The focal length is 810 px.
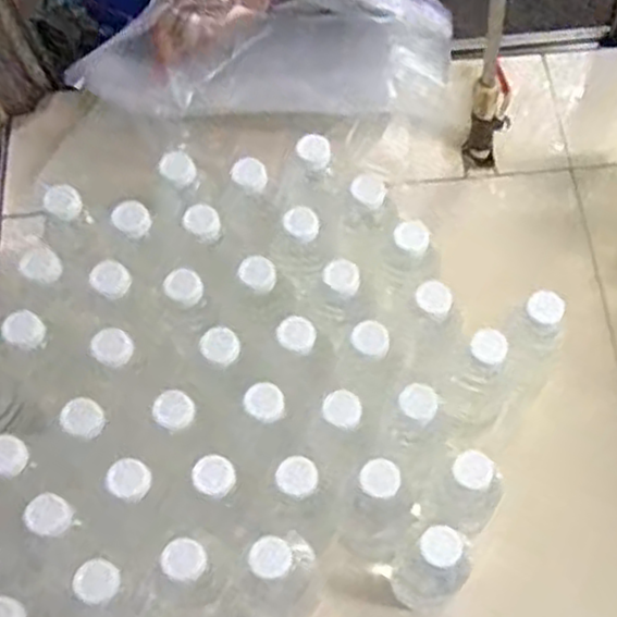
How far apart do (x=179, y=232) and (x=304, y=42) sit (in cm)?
30.6

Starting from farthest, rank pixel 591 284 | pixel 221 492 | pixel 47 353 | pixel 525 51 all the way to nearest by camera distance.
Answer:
pixel 525 51 > pixel 591 284 > pixel 47 353 > pixel 221 492

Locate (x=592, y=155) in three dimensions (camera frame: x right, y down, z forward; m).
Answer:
(0.334, -0.180, 0.935)

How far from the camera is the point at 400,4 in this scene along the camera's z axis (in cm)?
85.1

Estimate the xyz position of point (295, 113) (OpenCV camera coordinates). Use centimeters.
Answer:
(-1.3, -20.8, 87.8)

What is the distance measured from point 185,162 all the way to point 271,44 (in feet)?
0.813

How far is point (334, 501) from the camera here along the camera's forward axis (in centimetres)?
62.3

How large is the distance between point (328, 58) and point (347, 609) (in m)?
0.542

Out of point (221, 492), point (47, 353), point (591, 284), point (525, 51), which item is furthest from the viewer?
point (525, 51)

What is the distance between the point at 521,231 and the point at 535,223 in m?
0.018

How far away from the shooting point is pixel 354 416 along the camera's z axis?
570mm

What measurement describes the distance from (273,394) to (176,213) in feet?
0.600

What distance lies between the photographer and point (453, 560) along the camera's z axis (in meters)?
0.514

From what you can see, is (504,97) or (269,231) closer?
(269,231)

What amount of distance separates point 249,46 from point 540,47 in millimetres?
336

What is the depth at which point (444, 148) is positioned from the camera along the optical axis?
2.866ft

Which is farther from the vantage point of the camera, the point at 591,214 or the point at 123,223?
the point at 591,214

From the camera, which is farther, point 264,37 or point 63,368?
point 264,37

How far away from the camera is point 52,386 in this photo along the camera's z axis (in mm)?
634

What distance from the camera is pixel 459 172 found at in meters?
0.867

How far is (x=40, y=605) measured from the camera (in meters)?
0.595

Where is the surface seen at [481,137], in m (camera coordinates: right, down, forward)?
(0.186, -0.183, 0.864)

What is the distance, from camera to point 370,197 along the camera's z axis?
648 millimetres
